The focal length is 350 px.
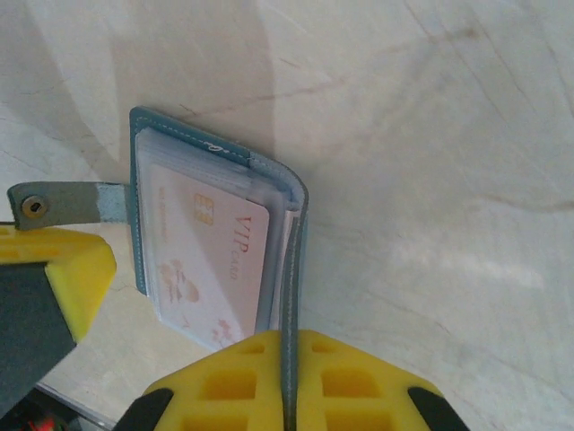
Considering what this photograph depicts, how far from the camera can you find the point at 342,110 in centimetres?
11.3

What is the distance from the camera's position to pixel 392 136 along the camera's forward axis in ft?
0.358

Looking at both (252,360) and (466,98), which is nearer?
(252,360)

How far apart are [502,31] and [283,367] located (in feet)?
0.315

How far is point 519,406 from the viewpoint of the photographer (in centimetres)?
12.6

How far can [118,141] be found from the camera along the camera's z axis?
0.531 feet

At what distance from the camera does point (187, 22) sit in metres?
0.124

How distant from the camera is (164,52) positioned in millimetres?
133

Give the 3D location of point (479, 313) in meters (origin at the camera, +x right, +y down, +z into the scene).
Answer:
(0.067, 0.033, 0.119)

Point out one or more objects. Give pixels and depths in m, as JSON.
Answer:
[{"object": "card holder", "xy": [180, 134], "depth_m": 0.140}, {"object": "whitish credit card", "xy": [211, 256], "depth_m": 0.148}]

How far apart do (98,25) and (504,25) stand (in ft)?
0.473

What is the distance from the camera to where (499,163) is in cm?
10.0

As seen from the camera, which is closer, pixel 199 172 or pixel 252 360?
pixel 252 360

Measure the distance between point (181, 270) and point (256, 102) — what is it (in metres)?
0.084

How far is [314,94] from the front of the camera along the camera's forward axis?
115 millimetres

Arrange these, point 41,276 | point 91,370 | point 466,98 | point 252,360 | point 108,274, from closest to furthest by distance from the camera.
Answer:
1. point 252,360
2. point 466,98
3. point 41,276
4. point 108,274
5. point 91,370

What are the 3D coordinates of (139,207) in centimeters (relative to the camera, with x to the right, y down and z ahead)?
(-6.8, -0.4, 16.7)

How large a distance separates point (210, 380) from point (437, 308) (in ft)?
0.294
